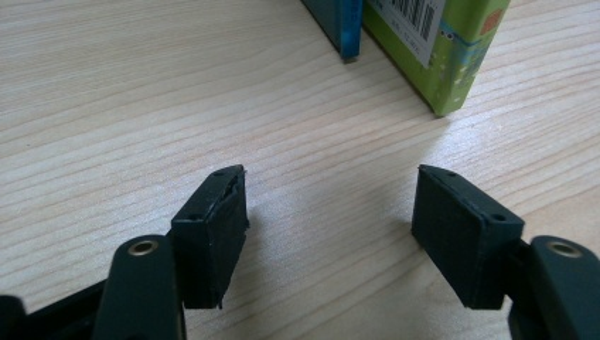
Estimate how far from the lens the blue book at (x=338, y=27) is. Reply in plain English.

Close to 13.5 cm.

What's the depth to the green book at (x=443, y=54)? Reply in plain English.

Its depth is about 10.8 cm.

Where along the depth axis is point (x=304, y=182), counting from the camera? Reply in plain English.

Maybe 11.5 cm.

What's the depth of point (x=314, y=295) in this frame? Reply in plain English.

It's about 9.5 cm away.

